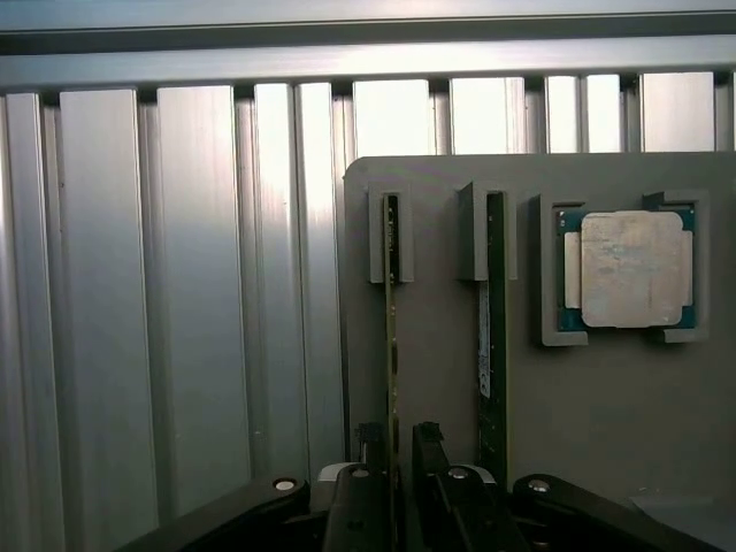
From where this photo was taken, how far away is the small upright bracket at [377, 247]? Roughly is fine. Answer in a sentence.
In camera coordinates, the small upright bracket at [377, 247] has a depth of 16 cm.
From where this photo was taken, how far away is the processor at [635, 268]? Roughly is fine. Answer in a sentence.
In camera coordinates, the processor at [635, 268] has a depth of 17 cm.
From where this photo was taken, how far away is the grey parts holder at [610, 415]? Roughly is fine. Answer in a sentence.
In camera coordinates, the grey parts holder at [610, 415] has a depth of 18 cm.
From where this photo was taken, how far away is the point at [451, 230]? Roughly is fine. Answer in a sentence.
In camera coordinates, the point at [451, 230] has a depth of 18 cm.
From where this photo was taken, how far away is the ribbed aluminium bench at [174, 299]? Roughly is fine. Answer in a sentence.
In camera coordinates, the ribbed aluminium bench at [174, 299] has a depth of 19 cm.
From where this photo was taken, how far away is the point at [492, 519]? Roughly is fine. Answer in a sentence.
In camera coordinates, the point at [492, 519] has a depth of 8 cm.
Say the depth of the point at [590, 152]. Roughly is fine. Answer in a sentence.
The point at [590, 152] lies at roughly 18 cm from the camera.
